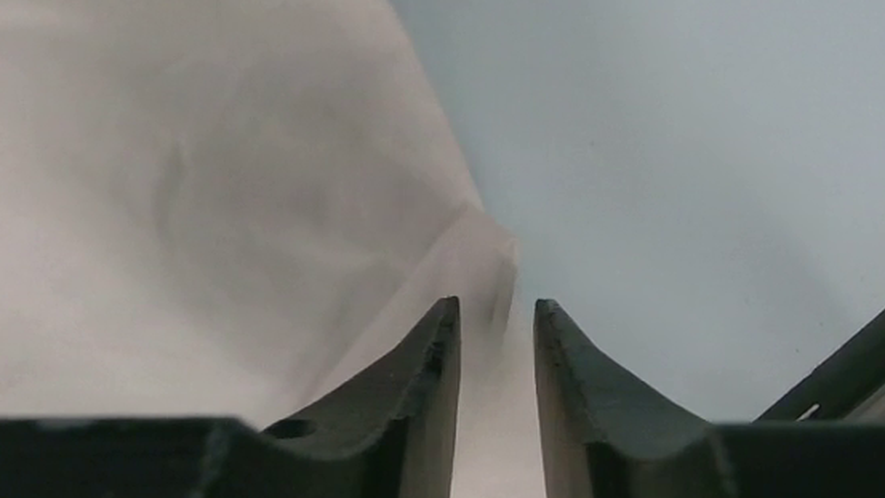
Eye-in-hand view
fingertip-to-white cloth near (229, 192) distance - 0.074 metres.
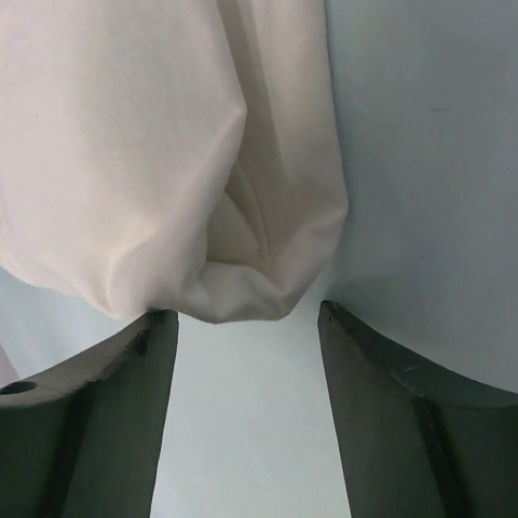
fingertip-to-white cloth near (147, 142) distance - 0.065 metres.
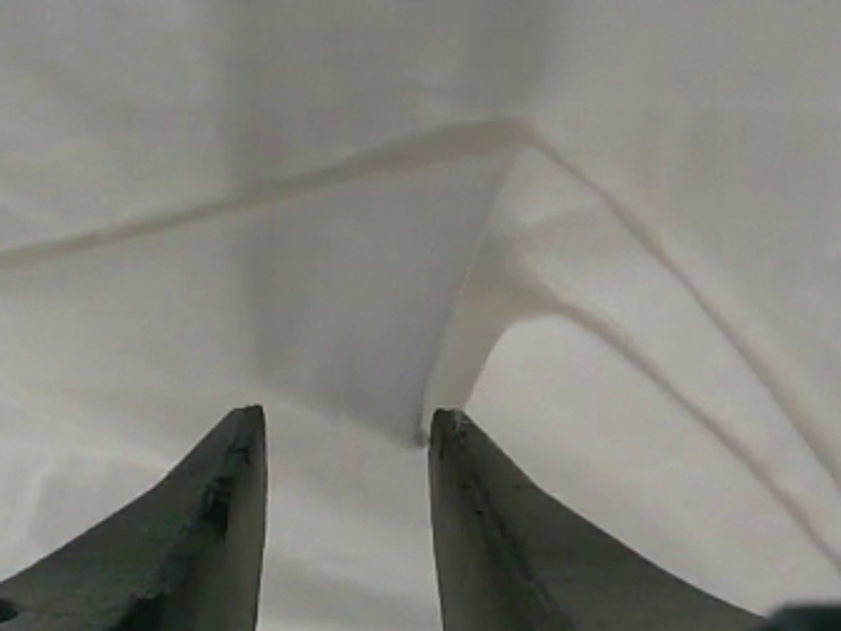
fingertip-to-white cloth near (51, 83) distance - 0.067 metres.
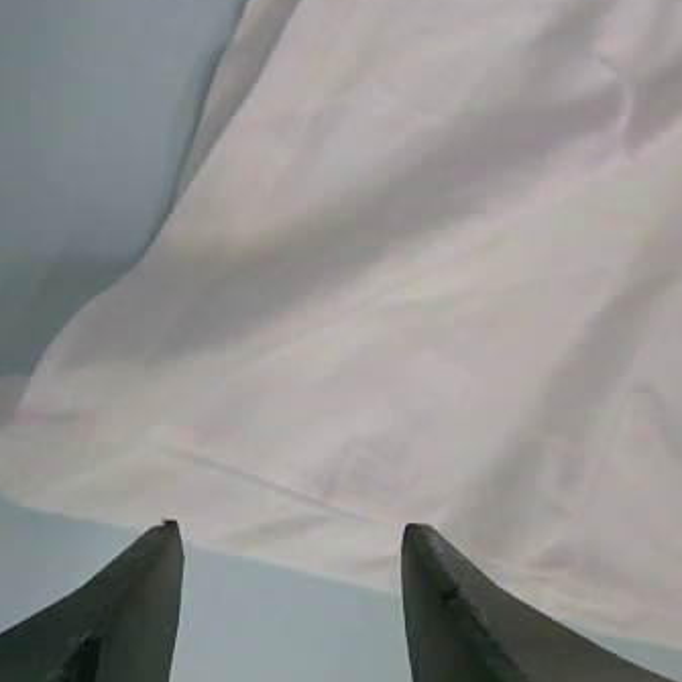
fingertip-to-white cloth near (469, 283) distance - 0.143 metres.
